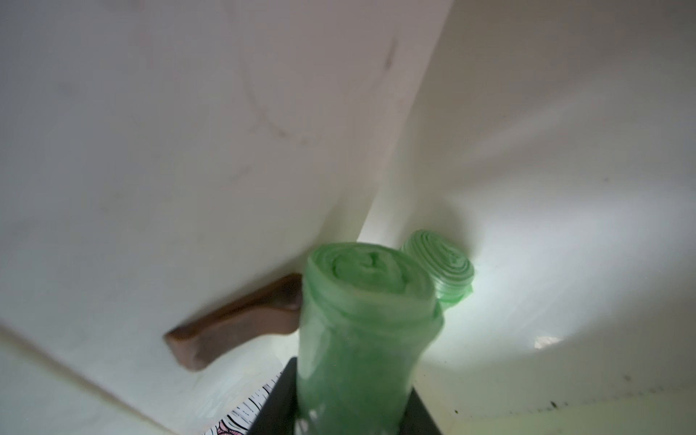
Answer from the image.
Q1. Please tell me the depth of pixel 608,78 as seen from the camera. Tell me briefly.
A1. Roughly 3.2 inches.

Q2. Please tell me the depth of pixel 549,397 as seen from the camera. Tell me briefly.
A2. Roughly 5.2 inches.

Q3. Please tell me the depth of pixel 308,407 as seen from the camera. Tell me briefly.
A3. Roughly 2.8 inches.

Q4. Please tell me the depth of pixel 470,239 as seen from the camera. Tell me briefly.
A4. Roughly 5.3 inches.

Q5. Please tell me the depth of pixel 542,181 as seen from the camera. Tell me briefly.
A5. Roughly 4.0 inches.

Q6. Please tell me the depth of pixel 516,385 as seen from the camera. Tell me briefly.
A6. Roughly 5.7 inches.

